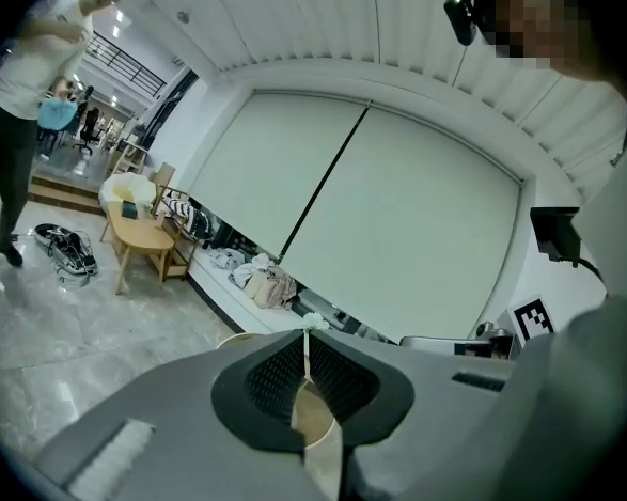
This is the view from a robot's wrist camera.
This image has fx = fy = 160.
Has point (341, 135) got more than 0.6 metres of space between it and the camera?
yes
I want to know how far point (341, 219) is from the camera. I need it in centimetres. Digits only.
131.9
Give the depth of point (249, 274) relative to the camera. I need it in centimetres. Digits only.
129.8
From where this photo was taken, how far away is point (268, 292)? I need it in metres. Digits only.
1.192
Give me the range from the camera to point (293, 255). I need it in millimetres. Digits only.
1406
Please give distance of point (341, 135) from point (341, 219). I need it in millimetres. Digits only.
874
